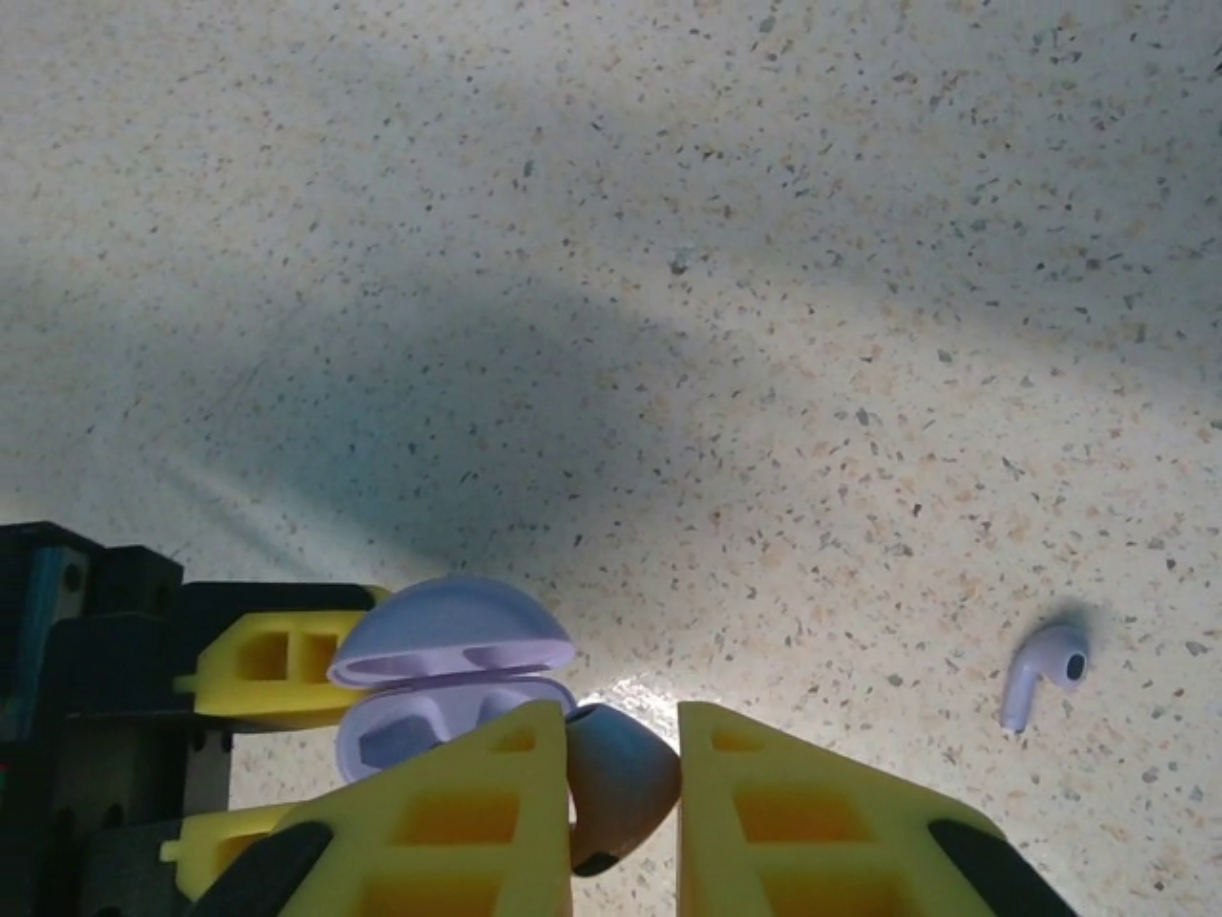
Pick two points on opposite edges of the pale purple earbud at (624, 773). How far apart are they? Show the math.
Real span ≈ 1.6 cm
Edge pixels: (622, 714), (627, 855)
Span in the image = sqrt((627 - 622)^2 + (855 - 714)^2) = 141 px
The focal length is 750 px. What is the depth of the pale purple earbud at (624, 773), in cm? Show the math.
Depth = focal length * real span / span in the image = 750 * 1.6 / 141 = 8.5 cm
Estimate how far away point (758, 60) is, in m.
0.219
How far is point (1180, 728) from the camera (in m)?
0.183
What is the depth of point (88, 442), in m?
0.345
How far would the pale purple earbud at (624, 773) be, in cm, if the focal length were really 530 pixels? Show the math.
Depth = focal length * real span / span in the image = 530 * 1.6 / 141 = 6.0 cm
